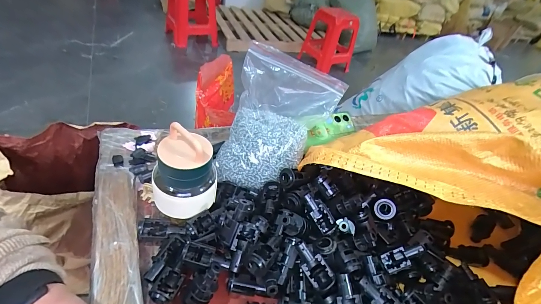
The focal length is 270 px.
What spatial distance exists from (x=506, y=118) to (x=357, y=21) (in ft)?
6.476

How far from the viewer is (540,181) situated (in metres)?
0.300

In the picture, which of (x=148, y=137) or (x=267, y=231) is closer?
(x=267, y=231)

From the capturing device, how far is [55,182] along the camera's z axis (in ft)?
2.310

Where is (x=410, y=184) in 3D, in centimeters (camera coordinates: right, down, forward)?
(16.0, 3.7, 30.5)

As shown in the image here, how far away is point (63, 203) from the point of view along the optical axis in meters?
0.520

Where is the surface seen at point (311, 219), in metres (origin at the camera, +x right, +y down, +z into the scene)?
(0.050, 0.083, 0.328)

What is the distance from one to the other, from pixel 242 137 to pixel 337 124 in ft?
0.696

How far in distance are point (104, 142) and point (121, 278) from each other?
8.74 inches

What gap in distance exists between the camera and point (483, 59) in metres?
0.879

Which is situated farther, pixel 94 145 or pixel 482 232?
pixel 94 145

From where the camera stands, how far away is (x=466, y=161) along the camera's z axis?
0.323 meters

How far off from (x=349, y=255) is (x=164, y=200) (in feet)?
0.728

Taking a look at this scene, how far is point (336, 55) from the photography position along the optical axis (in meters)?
2.456

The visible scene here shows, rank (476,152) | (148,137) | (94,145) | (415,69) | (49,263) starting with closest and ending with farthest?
(49,263)
(476,152)
(148,137)
(94,145)
(415,69)

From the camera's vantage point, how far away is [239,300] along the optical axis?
30.5cm

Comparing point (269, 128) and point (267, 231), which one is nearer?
point (267, 231)

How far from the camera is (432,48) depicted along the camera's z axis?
3.025 feet

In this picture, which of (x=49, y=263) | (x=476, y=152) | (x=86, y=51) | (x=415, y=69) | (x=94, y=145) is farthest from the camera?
(x=86, y=51)

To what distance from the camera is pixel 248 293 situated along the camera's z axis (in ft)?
1.017

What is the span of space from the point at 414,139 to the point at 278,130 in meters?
0.174

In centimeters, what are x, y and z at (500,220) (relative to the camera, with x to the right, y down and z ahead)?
(40.3, 12.0, 46.8)

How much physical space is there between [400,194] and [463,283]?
14.6cm
